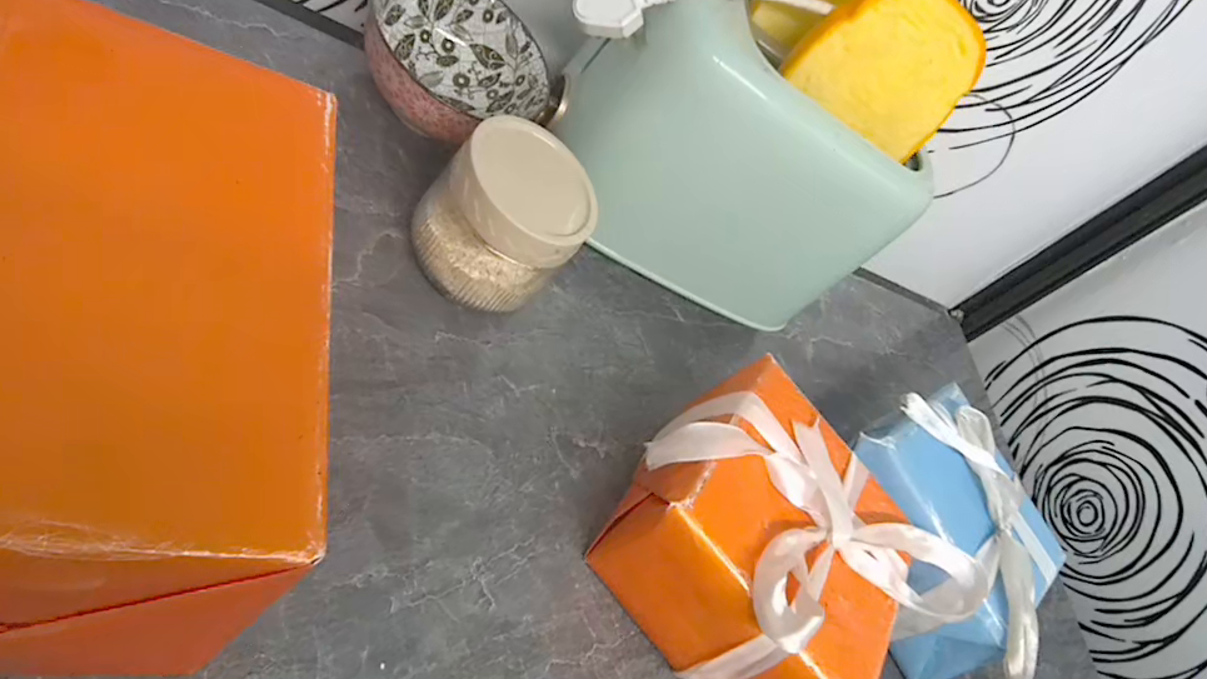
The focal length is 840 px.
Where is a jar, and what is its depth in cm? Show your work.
Location: (510, 205)
Opposite edges: (441, 289), (564, 145)
Size in the image = sqrt((564 - 441)^2 + (289 - 145)^2) = 189 px
Physical size: about 9.9 cm
Depth = focal length * physical size / size in the image = 840 * 9.9 / 189 = 44.0 cm
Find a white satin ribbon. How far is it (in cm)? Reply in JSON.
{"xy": [693, 440], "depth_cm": 41.4}
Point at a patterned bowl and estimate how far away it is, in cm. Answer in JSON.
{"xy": [452, 55], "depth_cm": 54.0}
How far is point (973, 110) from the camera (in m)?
0.695
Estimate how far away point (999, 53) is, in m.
0.653
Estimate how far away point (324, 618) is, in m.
0.337
